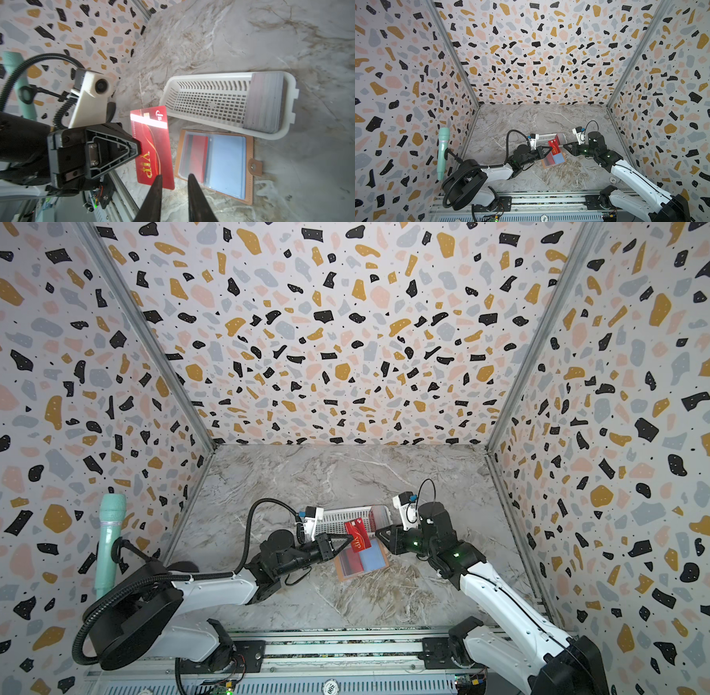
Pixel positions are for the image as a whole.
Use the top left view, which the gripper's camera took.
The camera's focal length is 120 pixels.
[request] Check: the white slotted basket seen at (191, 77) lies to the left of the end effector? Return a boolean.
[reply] false
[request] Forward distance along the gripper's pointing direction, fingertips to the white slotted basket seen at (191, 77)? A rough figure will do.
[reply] about 0.25 m
